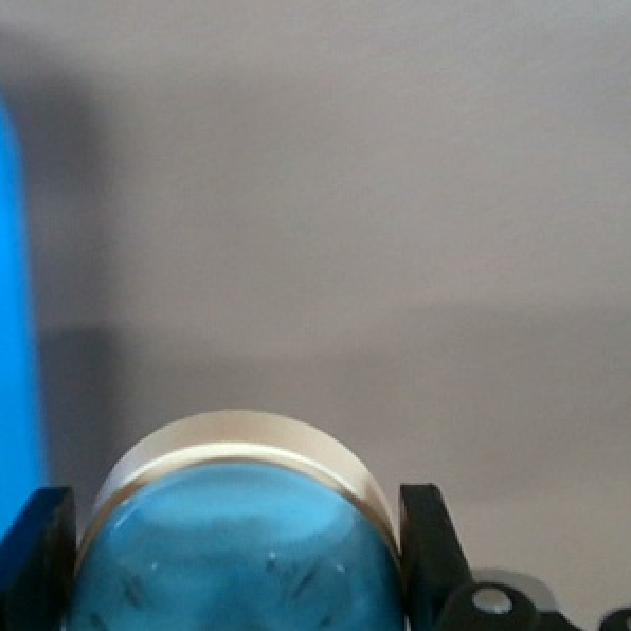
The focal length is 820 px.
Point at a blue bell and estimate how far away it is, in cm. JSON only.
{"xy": [236, 581], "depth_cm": 12.5}
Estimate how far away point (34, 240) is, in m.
0.239
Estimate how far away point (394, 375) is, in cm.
25.0
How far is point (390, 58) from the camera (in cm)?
22.8
